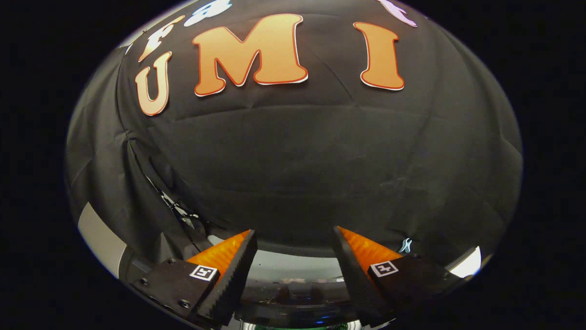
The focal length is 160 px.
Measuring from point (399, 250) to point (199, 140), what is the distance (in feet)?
4.589

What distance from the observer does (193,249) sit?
846 millimetres

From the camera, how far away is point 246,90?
1.429ft

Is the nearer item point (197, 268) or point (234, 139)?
point (197, 268)

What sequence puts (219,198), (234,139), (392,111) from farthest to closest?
(219,198) > (234,139) > (392,111)

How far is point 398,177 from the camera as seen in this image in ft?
1.820

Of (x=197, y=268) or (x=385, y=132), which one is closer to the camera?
(x=197, y=268)

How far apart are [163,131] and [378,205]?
109.5 centimetres

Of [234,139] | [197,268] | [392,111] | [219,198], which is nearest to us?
[197,268]

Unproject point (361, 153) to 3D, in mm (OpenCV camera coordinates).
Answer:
(236, -49, 515)

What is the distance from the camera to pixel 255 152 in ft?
1.831

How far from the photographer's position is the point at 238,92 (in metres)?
0.440

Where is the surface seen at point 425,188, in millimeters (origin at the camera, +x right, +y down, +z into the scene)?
(643, 123, 561)

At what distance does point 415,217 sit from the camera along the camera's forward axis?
667mm

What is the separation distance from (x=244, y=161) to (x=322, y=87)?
40.7 centimetres

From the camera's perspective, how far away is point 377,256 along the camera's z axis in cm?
8.3

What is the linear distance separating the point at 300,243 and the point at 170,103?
3.663 feet

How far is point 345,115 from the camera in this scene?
0.453 meters

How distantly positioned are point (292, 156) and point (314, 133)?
118 millimetres

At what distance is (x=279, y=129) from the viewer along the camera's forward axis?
1.638ft

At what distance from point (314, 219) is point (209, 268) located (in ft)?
2.357

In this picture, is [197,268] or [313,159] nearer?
[197,268]

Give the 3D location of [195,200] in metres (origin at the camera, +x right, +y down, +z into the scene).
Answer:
(-0.645, 0.263, 0.881)
